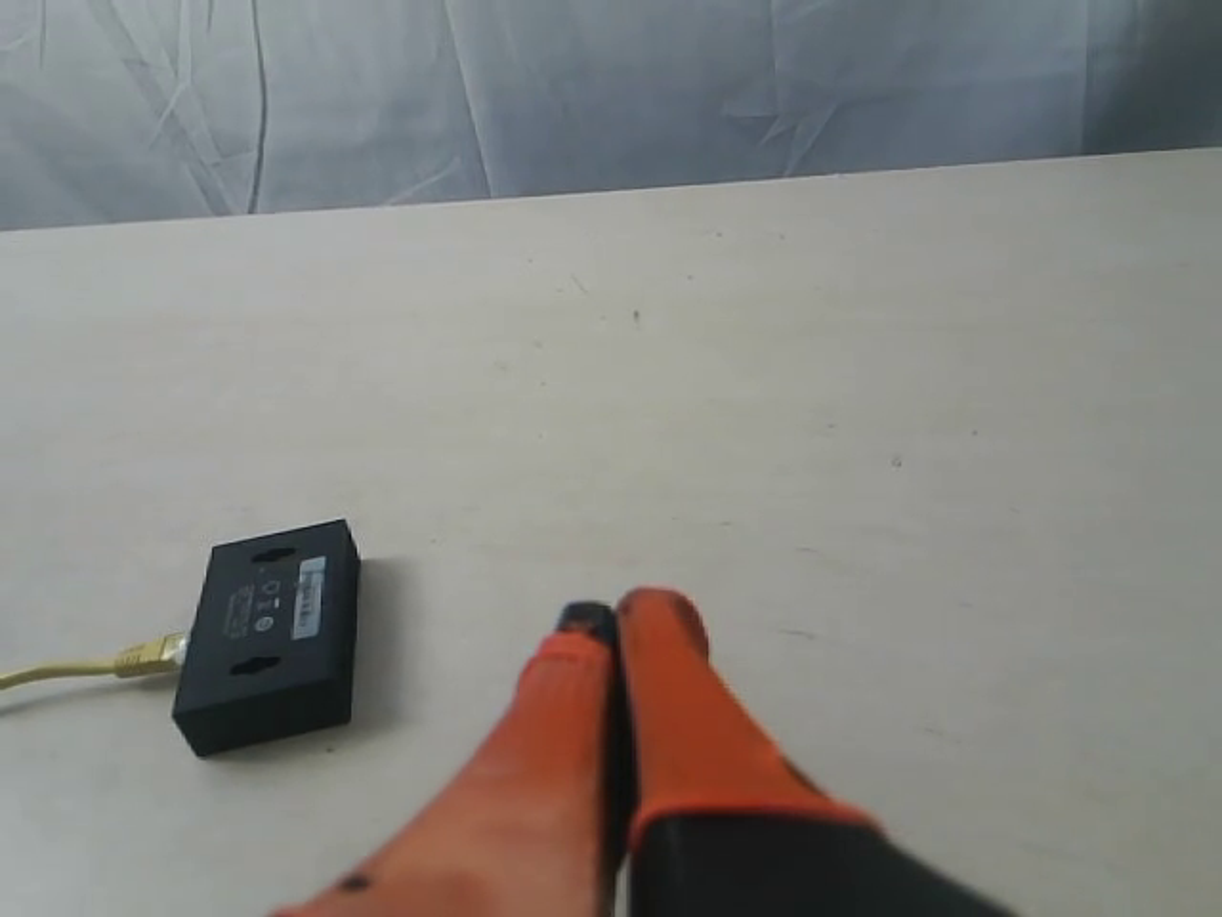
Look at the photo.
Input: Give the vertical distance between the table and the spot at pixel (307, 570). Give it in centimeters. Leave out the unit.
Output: 2.6
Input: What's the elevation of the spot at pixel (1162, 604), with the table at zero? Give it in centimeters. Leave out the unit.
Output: 0.0
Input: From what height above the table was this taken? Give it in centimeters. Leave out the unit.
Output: 26.8
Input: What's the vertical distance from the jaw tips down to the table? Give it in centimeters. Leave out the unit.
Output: 17.1
